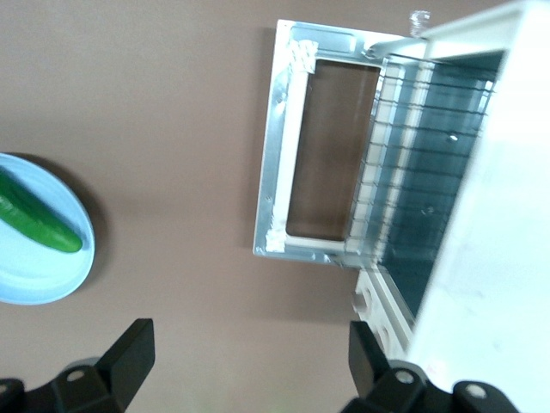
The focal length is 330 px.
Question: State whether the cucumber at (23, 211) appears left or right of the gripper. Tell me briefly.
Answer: The cucumber at (23, 211) lies to the gripper's left.

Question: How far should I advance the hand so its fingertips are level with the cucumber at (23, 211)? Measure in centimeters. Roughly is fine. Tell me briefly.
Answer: To be level with the cucumber at (23, 211), the gripper must still advance 27 cm.

